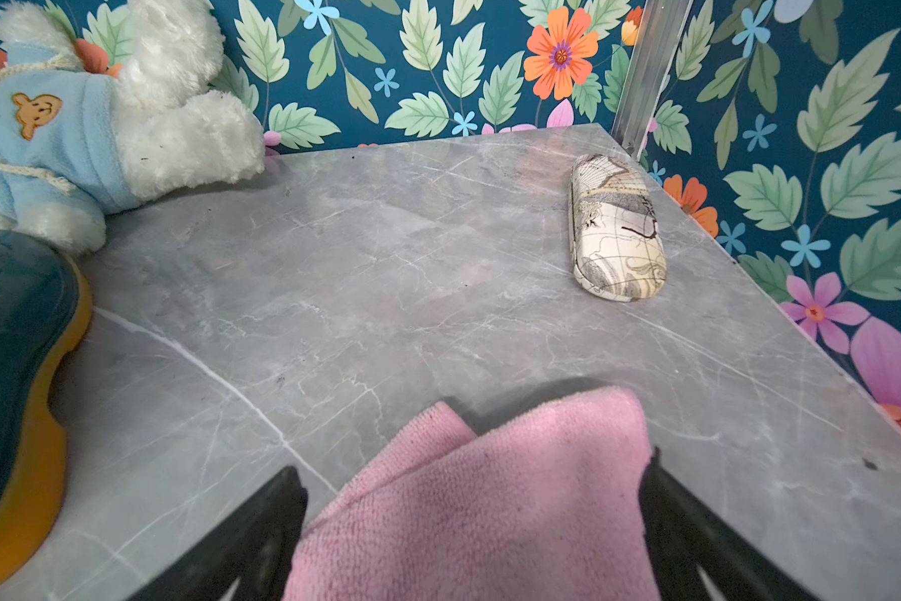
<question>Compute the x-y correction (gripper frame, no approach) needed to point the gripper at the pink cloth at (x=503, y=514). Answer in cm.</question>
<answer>1.7 centimeters right / 4.1 centimeters down</answer>
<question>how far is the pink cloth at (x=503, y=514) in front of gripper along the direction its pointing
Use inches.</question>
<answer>0.7 inches</answer>
